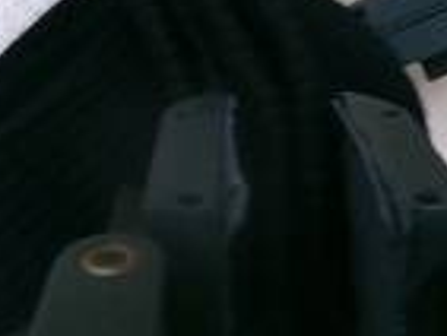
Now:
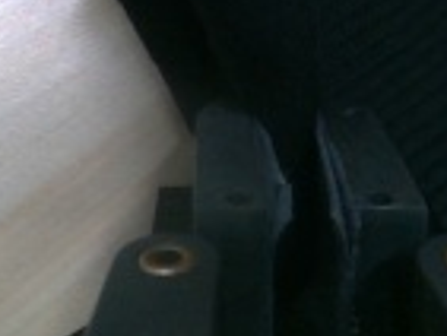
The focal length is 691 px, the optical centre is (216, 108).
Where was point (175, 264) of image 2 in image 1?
on the gripper
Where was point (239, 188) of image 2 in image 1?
on the gripper
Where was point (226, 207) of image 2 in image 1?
on the gripper
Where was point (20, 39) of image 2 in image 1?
out of view
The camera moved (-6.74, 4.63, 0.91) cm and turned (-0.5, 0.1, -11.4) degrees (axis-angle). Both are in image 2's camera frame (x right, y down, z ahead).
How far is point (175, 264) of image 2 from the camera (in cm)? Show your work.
Same point in image 1: it moves with the camera, so can't triangulate
Estimated depth ≈ 7.2 cm
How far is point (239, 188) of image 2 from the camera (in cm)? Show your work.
Same point in image 1: it moves with the camera, so can't triangulate
Estimated depth ≈ 8.0 cm
